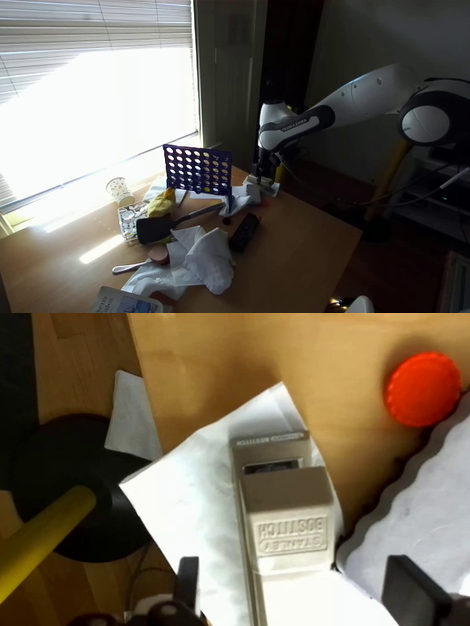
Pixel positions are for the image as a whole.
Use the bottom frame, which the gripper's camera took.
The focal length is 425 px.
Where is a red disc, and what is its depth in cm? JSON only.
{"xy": [424, 389], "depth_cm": 18.5}
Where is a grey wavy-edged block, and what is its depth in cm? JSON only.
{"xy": [446, 486], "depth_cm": 18.3}
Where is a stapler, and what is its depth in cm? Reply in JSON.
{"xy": [288, 528], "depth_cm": 15.4}
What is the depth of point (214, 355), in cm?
18.8
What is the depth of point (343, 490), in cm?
20.7
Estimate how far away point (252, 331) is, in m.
0.184
